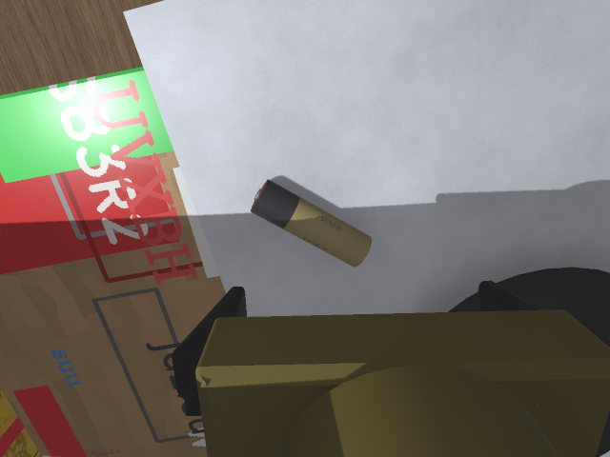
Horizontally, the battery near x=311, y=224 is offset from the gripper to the left.
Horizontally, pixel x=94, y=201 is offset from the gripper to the left.
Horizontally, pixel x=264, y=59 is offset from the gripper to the left.
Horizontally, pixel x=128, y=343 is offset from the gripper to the left.
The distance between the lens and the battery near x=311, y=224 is 22 cm.
